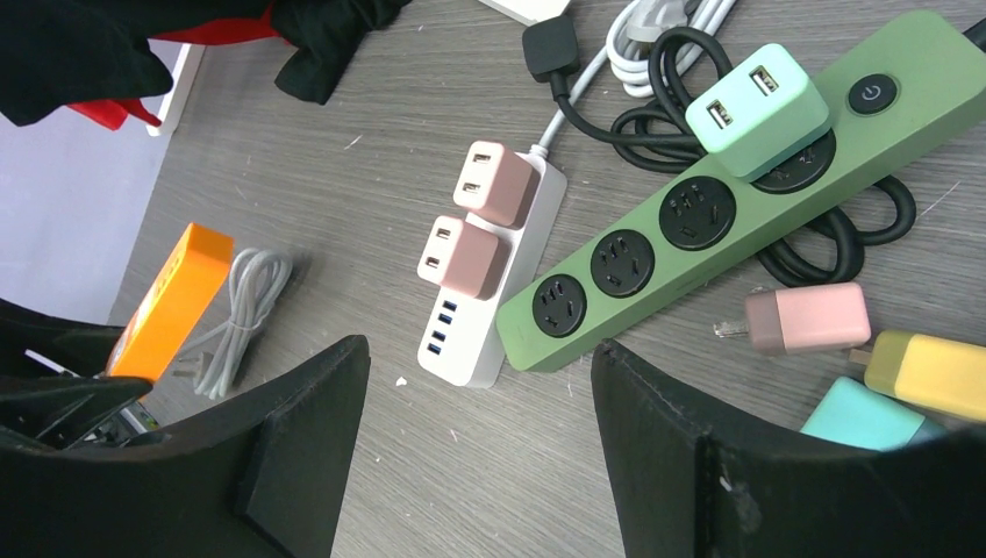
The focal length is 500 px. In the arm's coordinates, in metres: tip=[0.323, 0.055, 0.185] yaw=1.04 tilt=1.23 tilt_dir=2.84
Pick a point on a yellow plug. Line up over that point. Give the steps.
Yellow plug: pixel (926, 371)
Where the gripper would land: (640, 387)
Offset right in the picture ~ 0.120 m
Offset up in the picture ~ -0.004 m
Picture right, in the arm's axes = (cos(yaw), sin(yaw)) = (cos(1.04), sin(1.04)) = (0.506, 0.862)
Picture up, in the arm's axes = (-sin(yaw), cos(yaw)) = (-0.862, 0.506)
Move = offset right * picture right + offset up * picture up = 0.120 * (0.506, 0.862) + (-0.004) * (-0.862, 0.506) = (0.064, 0.101) m
Goal = tip + move = (0.323, 0.055) + (0.064, 0.101) = (0.387, 0.156) m
Length of the move = sqrt(0.064**2 + 0.101**2) = 0.120 m
Already lined up (within 0.02 m)? 0.120 >= 0.02, so no
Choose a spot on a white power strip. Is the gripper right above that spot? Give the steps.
White power strip: pixel (461, 351)
Where the gripper would land: (640, 387)
Offset right in the picture ~ -0.107 m
Offset up in the picture ~ 0.026 m
Picture right, in the arm's axes = (cos(yaw), sin(yaw)) = (cos(1.04), sin(1.04)) = (0.506, 0.862)
Picture up, in the arm's axes = (-sin(yaw), cos(yaw)) = (-0.862, 0.506)
Move = offset right * picture right + offset up * picture up = -0.107 * (0.506, 0.862) + 0.026 * (-0.862, 0.506) = (-0.077, -0.079) m
Goal = tip + move = (0.323, 0.055) + (-0.077, -0.079) = (0.246, -0.024) m
Length of the move = sqrt((-0.077)**2 + (-0.079)**2) = 0.110 m
Lined up (within 0.02 m)? 0.110 >= 0.02, so no
